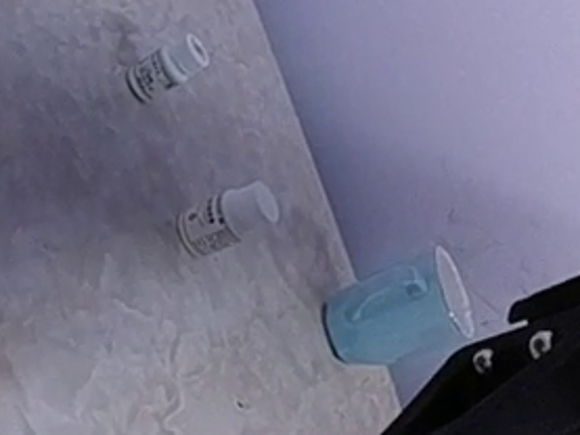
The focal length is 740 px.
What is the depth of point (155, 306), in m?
0.42
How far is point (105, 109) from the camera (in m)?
0.46
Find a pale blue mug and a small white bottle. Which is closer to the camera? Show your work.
Pale blue mug: pixel (409, 310), depth ≈ 57.2 cm
Small white bottle: pixel (218, 224), depth ≈ 46.8 cm
Depths: 46.8 < 57.2
Closer to the camera: small white bottle
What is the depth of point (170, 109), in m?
0.54
